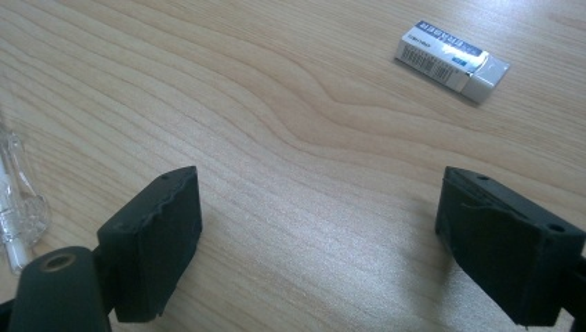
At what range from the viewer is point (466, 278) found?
3.74 inches

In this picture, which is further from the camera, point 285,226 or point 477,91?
point 477,91

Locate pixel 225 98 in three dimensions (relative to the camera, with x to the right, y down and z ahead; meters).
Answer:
(-0.029, -0.029, 0.130)

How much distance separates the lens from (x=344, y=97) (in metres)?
0.130

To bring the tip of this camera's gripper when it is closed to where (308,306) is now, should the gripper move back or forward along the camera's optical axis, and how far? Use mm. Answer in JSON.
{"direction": "back", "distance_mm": 21}

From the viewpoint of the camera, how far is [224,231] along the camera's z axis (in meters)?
0.102

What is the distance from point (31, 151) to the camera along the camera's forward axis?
0.118m

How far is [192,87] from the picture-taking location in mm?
133

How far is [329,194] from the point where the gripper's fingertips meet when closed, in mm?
7

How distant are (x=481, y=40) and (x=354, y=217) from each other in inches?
4.53

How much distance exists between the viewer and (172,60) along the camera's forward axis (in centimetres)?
14.1

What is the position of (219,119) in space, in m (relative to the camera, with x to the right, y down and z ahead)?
(-0.030, -0.019, 0.125)

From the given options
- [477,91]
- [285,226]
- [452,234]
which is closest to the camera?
[452,234]

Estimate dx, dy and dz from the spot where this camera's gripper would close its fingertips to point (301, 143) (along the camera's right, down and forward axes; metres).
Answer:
(-0.005, -0.015, 0.007)

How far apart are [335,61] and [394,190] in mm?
67

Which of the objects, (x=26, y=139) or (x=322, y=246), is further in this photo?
(x=26, y=139)

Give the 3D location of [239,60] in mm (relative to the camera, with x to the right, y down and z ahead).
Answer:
(-25, -49, 141)

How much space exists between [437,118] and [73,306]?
0.423 feet

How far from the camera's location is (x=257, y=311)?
0.298ft

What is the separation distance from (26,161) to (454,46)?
7.06 inches

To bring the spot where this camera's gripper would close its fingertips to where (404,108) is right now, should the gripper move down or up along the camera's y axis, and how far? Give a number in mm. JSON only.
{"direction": "up", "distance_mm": 31}

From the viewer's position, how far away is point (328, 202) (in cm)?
10.7

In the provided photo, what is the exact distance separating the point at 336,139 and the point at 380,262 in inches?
1.92

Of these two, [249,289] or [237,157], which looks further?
[237,157]

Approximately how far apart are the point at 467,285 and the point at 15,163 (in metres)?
0.167

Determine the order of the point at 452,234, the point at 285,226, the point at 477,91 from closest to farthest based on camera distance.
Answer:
the point at 452,234 < the point at 285,226 < the point at 477,91

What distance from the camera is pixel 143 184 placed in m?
0.111
